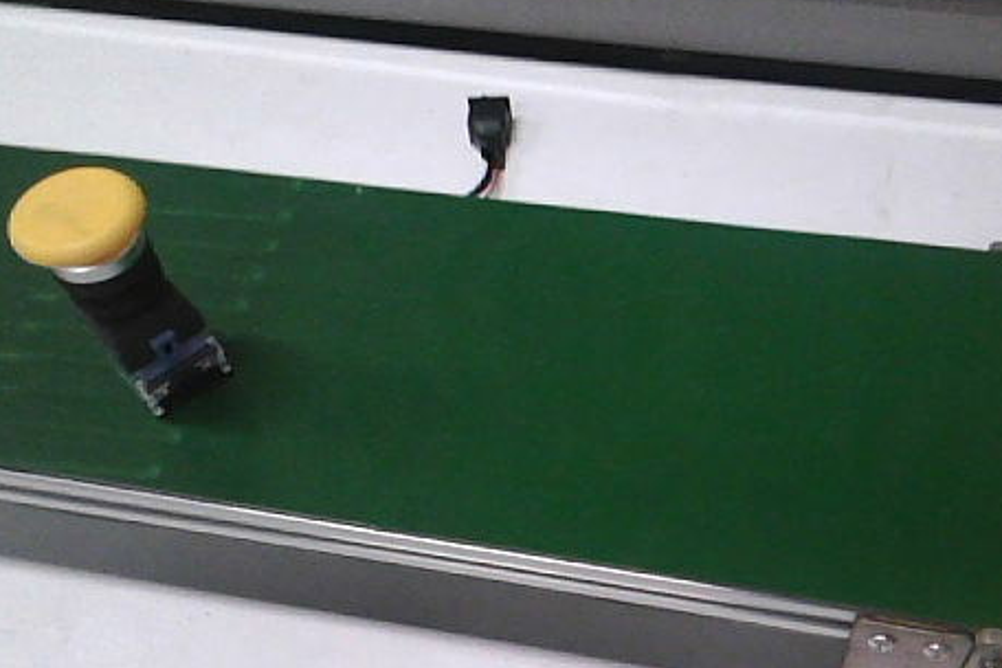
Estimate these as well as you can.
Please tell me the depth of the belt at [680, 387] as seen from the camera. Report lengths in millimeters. 358 millimeters.
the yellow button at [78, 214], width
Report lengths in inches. Looks like 1.4 inches.
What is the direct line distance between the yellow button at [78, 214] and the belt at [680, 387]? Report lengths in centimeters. It's about 18.6 centimeters.
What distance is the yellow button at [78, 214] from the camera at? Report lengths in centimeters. About 30.5 centimeters from the camera.
